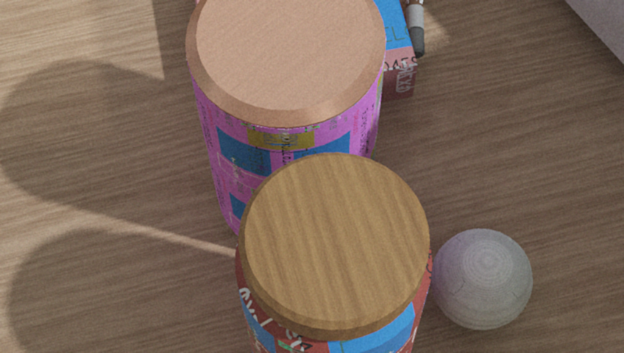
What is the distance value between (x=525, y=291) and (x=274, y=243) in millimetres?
134

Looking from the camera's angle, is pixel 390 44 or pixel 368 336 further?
pixel 390 44

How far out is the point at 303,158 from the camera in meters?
0.31

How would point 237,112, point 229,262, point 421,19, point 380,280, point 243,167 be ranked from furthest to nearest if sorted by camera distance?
point 421,19, point 229,262, point 243,167, point 237,112, point 380,280

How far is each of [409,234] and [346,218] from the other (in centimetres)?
1.9

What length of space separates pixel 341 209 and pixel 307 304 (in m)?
0.03

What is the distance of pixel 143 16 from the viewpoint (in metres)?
0.48

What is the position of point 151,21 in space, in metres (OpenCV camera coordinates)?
(-0.075, -0.073, 0.484)

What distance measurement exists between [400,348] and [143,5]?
0.23 metres

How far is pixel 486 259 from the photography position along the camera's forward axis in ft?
1.27

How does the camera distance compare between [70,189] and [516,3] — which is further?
[516,3]

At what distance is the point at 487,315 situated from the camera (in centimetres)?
39.0

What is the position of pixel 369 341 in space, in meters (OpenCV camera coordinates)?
(0.017, 0.049, 0.304)

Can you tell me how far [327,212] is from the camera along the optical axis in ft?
0.99

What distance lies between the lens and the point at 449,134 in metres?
0.46

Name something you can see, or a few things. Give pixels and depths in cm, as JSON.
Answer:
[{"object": "can", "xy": [282, 86], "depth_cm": 32.6}]

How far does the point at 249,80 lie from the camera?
327 millimetres

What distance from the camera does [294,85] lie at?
0.33 meters
